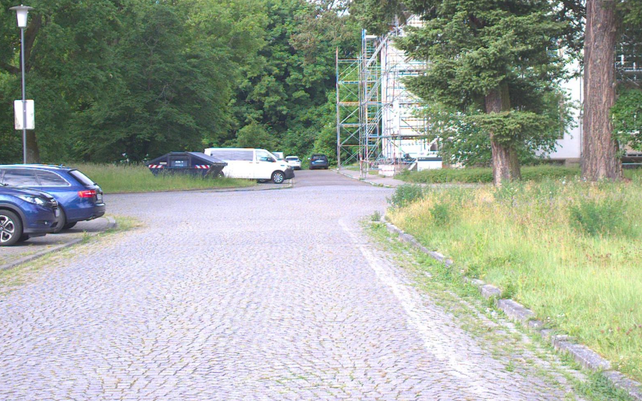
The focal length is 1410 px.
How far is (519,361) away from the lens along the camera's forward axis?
10.3 m

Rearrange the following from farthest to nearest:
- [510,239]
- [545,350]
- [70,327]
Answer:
[510,239]
[70,327]
[545,350]

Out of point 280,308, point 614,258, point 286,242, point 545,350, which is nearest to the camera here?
point 545,350

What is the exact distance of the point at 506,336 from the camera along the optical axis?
11770 millimetres

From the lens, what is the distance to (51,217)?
25.2m

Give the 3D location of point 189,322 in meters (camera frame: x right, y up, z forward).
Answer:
(-1.14, -1.05, 12.21)

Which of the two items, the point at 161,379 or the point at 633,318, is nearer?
the point at 161,379

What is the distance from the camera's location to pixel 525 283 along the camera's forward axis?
45.9 feet

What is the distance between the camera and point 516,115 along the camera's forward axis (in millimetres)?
36177

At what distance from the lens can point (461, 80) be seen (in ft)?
124

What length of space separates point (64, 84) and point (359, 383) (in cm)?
7136

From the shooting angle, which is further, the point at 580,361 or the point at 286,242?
the point at 286,242

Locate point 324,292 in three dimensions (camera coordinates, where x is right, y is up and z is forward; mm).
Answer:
(33, -969, 14906)

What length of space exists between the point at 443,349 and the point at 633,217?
1075 cm

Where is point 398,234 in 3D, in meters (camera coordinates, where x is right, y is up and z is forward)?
(1.45, -0.63, 26.42)

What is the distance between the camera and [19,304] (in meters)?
14.4

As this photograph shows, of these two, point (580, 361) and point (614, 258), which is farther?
point (614, 258)

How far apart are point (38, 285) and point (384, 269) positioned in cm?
453

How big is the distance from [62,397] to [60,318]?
4201mm

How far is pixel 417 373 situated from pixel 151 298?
5233 mm

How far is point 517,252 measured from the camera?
56.6 feet

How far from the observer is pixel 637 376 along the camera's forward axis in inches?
346

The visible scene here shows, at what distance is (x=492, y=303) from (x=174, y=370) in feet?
17.7
